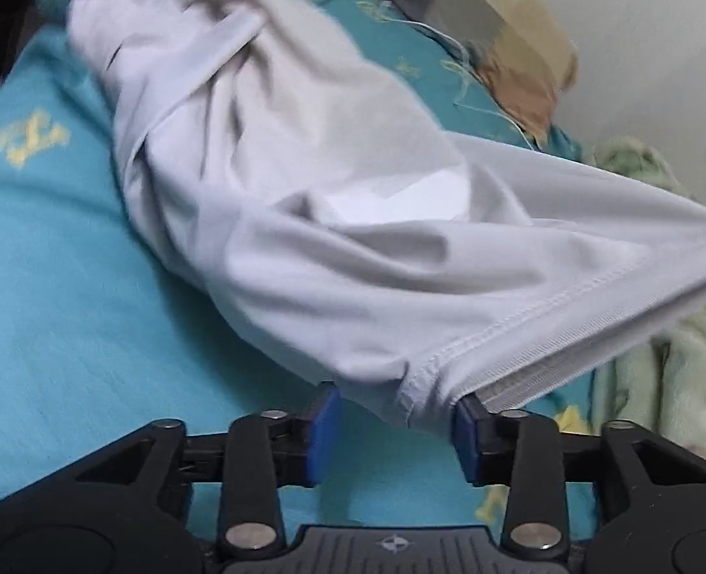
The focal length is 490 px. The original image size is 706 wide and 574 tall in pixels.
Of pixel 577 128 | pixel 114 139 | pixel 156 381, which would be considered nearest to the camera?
pixel 156 381

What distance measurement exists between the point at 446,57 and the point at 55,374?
87.7 cm

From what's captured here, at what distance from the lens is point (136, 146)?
25.6 centimetres

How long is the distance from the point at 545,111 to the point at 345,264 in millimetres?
1004

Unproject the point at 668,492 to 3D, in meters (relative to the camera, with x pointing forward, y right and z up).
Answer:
(0.061, 0.050, -0.034)

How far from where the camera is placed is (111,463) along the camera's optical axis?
81 millimetres

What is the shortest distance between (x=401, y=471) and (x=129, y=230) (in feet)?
0.69

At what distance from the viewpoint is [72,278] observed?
8.99 inches

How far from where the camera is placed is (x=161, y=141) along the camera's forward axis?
25.4cm

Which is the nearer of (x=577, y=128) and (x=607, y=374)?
(x=607, y=374)

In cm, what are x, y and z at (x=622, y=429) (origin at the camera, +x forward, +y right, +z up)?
(8.7, 5.6, -3.0)

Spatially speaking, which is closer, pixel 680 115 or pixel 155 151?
pixel 155 151

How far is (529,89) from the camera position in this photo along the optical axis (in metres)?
0.97

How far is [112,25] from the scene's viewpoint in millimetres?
294

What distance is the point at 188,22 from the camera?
0.32 metres

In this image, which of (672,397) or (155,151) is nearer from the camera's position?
(155,151)

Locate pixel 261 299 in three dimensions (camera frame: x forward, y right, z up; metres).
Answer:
(0.189, -0.036, -0.005)

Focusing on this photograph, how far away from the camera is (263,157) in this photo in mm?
264

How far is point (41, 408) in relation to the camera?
18.6 cm

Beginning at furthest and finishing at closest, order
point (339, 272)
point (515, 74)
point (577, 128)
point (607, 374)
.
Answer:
point (577, 128), point (515, 74), point (607, 374), point (339, 272)

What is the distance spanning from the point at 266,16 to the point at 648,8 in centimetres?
129.9

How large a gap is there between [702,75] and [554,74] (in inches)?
20.73

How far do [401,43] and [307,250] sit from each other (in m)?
0.69
